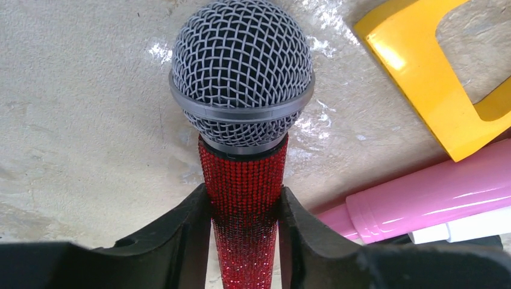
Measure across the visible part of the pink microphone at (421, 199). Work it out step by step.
Real size ≈ 3.2 cm
Edges: (412, 173), (431, 226)
Size in the image = √((431 − 412)² + (226 − 173)²) = 56 px
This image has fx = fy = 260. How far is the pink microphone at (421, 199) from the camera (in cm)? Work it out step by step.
Distance = focal length × real size / size in the image = 260 × 3.2 / 56 = 14.9 cm
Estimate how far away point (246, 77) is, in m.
0.074
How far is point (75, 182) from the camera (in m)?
0.164
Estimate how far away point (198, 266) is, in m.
0.104
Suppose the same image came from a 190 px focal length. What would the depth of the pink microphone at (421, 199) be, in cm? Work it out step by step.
Distance = focal length × real size / size in the image = 190 × 3.2 / 56 = 10.9 cm
